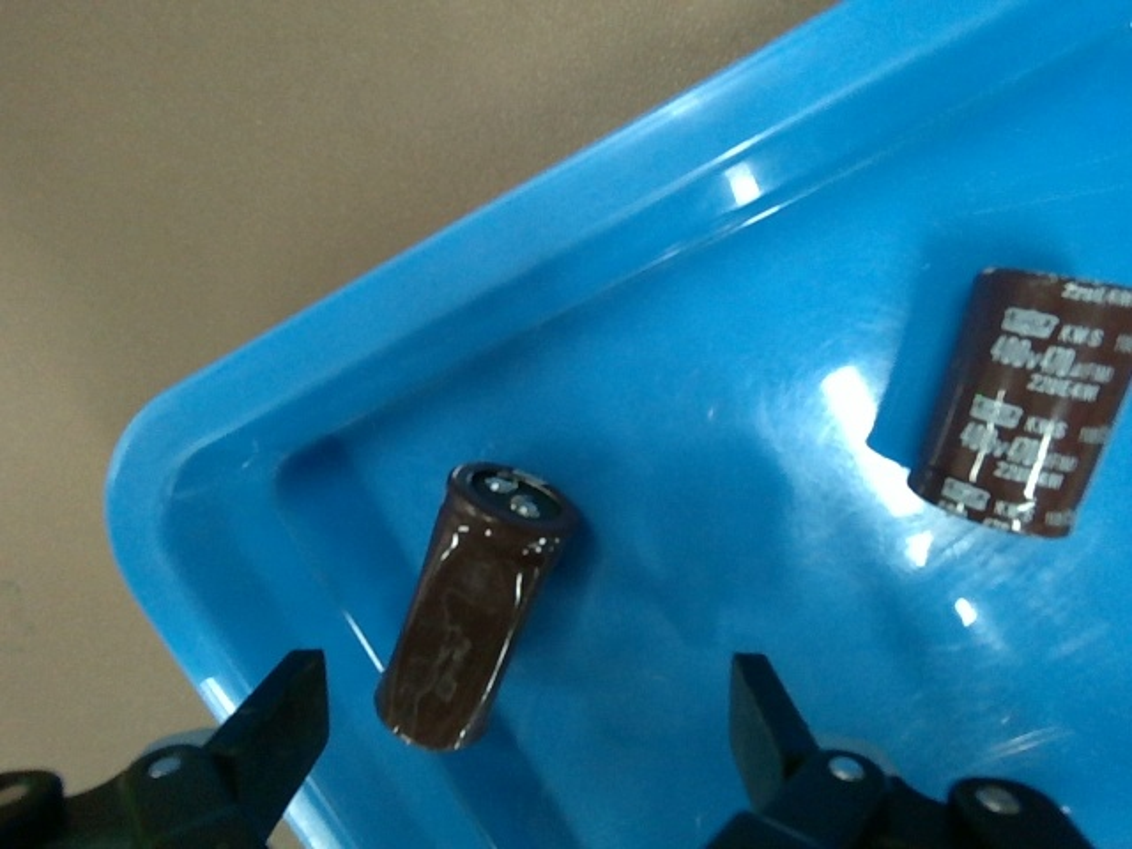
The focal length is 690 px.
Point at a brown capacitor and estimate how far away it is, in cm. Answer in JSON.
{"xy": [473, 604], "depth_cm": 14.3}
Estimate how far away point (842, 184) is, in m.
0.138
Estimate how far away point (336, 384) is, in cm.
13.4
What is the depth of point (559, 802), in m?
0.189
